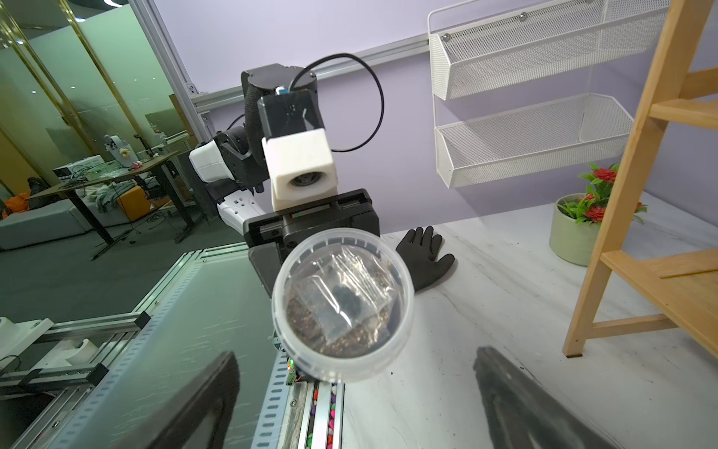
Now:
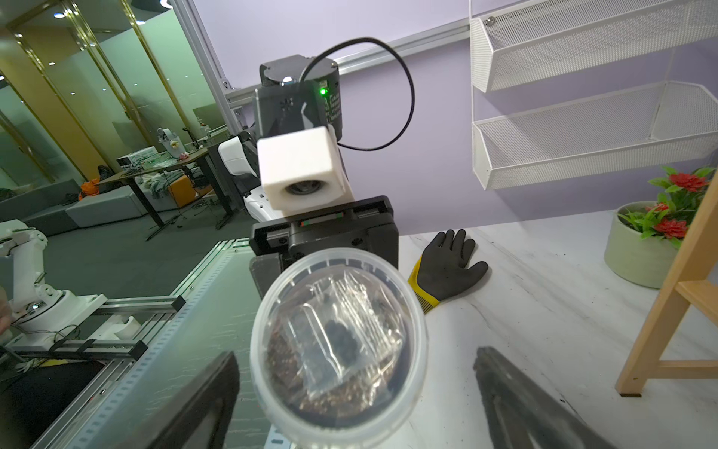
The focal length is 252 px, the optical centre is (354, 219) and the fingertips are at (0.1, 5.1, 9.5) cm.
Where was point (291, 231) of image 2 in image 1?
[284, 223]
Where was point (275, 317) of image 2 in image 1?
[290, 288]
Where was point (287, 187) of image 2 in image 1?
[293, 178]
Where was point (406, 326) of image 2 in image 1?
[396, 285]
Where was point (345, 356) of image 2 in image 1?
[352, 310]
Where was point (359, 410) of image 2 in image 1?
[367, 347]
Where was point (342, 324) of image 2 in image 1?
[346, 287]
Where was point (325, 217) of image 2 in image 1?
[313, 209]
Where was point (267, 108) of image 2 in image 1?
[273, 113]
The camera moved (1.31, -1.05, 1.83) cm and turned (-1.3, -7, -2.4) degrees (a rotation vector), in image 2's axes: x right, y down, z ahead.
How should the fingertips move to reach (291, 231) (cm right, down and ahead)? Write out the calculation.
Same point in image 1: (284, 223)
Lens distortion: small
With the camera's turn undone = (284, 223) rotated by (1.3, 7, 2.4) degrees = (316, 215)
Parallax in x = 316 - 291 = 25 px
Pixels from centre = 316 - 354 = -38 px
Depth = (focal length · move right - pixels from centre · move ahead) / parallax = (252 · 1.31 - (-38) · 1.83) / 25 = (330.12 - (-69.54)) / 25 = 399.66 / 25 = 16.0 cm
Right of the camera = (x - centre x) · depth / focal length = (291 - 354) · 16.0 / 252 = -4.0 cm
Down from the camera = (y - centre y) · depth / focal length = (231 - 219) · 16.0 / 252 = 0.8 cm
Offset = (right, down, depth) - fingertips = (-4.0, 0.8, 16.0) - (0.1, 5.1, 9.5) = (-4.1, -4.3, 6.5) cm
Would the fingertips close on that exact spot? no
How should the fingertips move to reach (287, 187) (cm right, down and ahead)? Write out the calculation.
Same point in image 1: (293, 178)
Lens distortion: small
With the camera's turn undone = (293, 178) rotated by (1.3, 7, 2.4) degrees = (326, 171)
Parallax in x = 326 - 287 = 39 px
Pixels from centre = 326 - 354 = -28 px
Depth = (focal length · move right - pixels from centre · move ahead) / parallax = (252 · 1.31 - (-28) · 1.83) / 39 = (330.12 - (-51.24)) / 39 = 381.36 / 39 = 9.8 cm
Right of the camera = (x - centre x) · depth / focal length = (287 - 354) · 9.8 / 252 = -2.6 cm
Down from the camera = (y - centre y) · depth / focal length = (187 - 219) · 9.8 / 252 = -1.2 cm
Offset = (right, down, depth) - fingertips = (-2.6, -1.2, 9.8) - (0.1, 5.1, 9.5) = (-2.7, -6.3, 0.3) cm
Would the fingertips close on that exact spot? no
